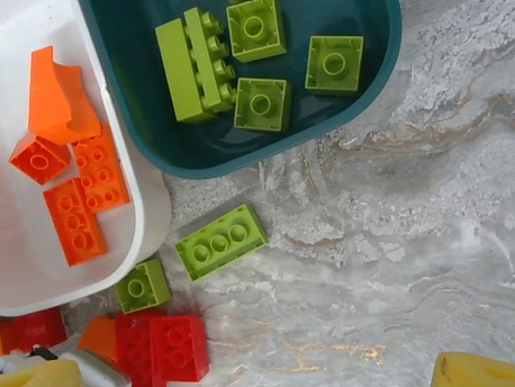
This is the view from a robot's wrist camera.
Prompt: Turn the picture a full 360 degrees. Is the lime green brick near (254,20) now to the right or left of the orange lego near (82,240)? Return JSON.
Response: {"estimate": "right"}

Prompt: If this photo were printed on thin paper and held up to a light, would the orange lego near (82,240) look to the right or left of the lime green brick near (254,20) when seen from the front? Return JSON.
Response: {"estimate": "left"}

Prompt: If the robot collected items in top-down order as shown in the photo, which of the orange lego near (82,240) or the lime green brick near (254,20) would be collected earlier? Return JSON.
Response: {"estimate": "the lime green brick"}

